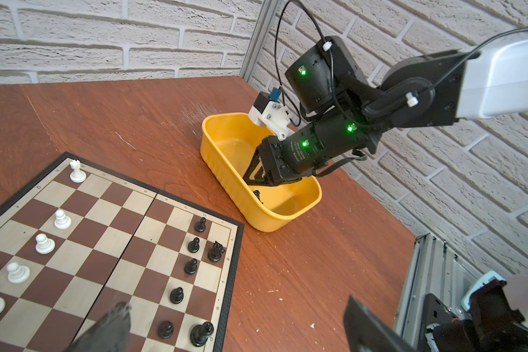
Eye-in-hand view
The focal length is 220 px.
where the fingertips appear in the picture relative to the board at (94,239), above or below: below
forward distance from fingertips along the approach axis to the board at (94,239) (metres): 0.152
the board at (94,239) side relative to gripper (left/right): left
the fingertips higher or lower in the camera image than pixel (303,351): higher
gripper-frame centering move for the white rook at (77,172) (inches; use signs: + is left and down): +8.6, +1.2
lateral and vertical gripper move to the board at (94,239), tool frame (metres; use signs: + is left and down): +0.173, +0.086
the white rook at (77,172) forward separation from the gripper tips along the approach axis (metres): 0.218
